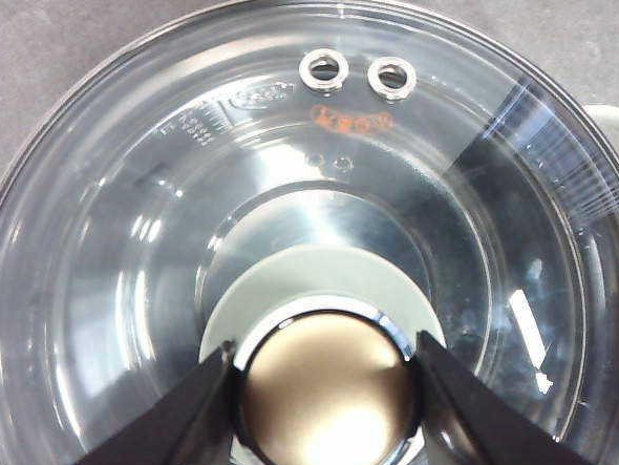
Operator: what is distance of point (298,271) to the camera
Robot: 13.4 centimetres, roughly.
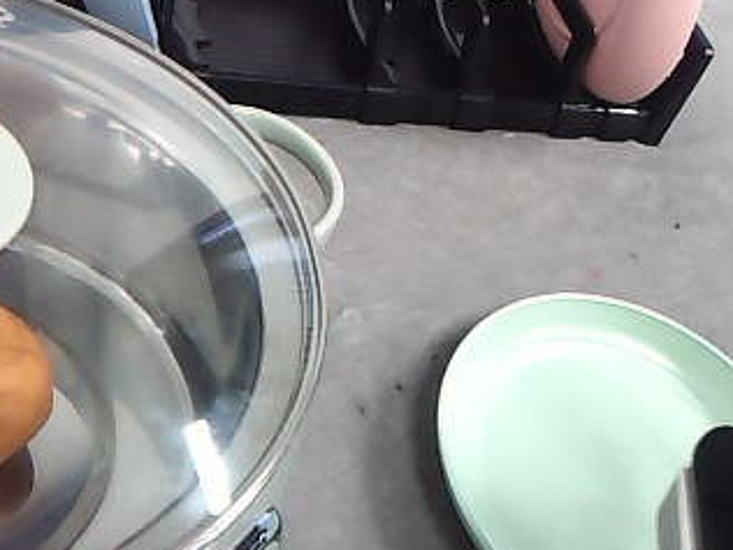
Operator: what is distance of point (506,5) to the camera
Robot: 73.4 centimetres, roughly.
